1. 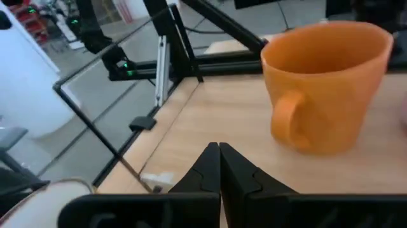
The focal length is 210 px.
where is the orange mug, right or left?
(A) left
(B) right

(B)

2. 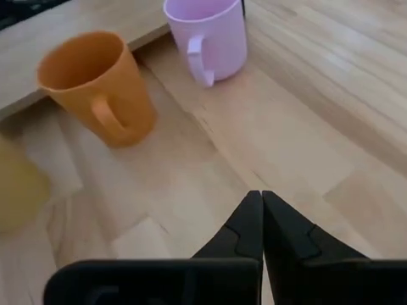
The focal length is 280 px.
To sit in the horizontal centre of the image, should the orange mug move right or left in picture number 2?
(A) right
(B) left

(A)

